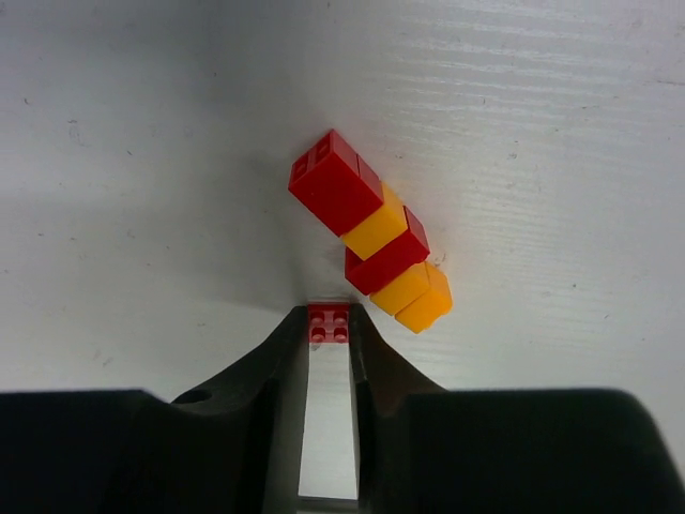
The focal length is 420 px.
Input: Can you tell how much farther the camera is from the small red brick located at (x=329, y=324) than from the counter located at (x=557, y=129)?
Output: 3.7 centimeters
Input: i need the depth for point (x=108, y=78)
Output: 10.7 centimeters
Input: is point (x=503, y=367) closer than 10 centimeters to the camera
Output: No
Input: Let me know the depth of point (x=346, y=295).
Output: 14.6 centimeters
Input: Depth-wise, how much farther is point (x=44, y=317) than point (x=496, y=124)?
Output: 4.3 centimeters
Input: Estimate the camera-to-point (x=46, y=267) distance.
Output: 14.2 centimeters
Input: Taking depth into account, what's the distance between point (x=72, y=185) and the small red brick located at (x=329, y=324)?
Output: 9.1 centimeters
